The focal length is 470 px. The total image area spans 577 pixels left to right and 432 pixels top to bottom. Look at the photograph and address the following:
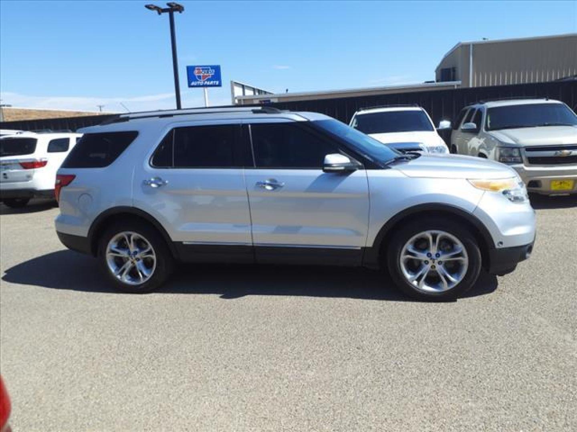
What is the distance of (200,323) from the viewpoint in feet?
13.4

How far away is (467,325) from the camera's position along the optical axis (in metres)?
3.76

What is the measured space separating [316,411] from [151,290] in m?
2.72

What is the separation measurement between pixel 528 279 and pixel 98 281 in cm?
462

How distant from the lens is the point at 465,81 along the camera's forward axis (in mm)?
25984

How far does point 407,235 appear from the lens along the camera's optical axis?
4207 mm

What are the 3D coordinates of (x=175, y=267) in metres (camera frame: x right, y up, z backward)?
(-1.21, -0.55, -5.10)

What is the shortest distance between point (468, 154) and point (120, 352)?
26.3ft

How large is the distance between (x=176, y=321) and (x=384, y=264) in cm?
202

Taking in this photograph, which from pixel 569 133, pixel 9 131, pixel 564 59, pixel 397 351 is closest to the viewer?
pixel 397 351

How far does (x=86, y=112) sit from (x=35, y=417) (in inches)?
1591

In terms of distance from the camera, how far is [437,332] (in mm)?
3656

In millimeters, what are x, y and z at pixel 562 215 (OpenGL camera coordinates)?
(4247, 9, -7340)

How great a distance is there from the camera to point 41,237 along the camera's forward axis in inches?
317

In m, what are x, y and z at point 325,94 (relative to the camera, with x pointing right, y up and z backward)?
(2.03, 6.75, -26.20)

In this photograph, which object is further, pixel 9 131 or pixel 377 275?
pixel 9 131

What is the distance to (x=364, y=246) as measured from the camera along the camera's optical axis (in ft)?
14.3

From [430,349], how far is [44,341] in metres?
3.12

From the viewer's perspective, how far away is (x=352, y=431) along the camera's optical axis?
8.42 ft

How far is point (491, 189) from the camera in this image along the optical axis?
164 inches

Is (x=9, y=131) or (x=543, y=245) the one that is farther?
(x=9, y=131)

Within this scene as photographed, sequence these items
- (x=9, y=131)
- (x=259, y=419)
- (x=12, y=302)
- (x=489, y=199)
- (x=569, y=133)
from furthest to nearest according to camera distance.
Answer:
(x=9, y=131)
(x=569, y=133)
(x=12, y=302)
(x=489, y=199)
(x=259, y=419)

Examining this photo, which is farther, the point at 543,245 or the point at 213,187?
the point at 543,245
